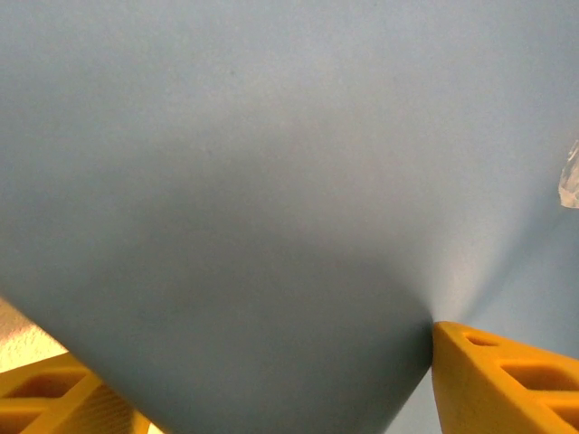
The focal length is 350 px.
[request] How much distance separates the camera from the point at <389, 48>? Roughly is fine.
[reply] The depth is 3 inches.
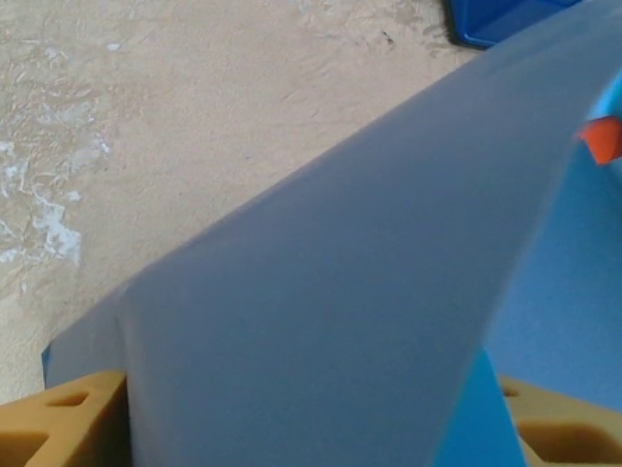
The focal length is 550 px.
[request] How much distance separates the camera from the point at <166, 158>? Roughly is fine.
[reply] The depth is 9 inches.
